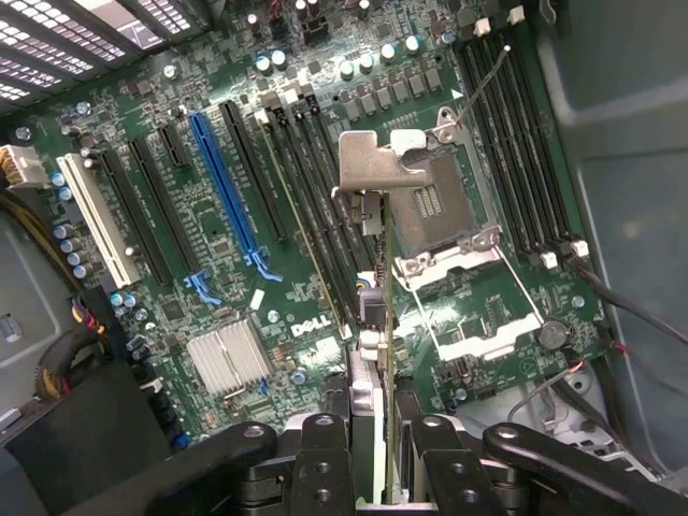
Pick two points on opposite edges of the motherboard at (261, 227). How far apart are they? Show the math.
Actual size ≈ 31.9 cm
Edges: (75, 275), (561, 151)
Size in pixels = √((561 − 75)² + (275 − 151)²) = 502 px
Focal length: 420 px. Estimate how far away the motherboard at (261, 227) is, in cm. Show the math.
Distance from the camera = focal length × actual size / size in pixels = 420 × 31.9 / 502 = 26.7 cm
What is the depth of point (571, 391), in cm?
30.6
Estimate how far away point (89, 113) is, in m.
0.258
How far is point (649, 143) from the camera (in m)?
0.198
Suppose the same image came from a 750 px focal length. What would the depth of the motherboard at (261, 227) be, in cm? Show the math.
Distance from the camera = focal length × actual size / size in pixels = 750 × 31.9 / 502 = 47.7 cm
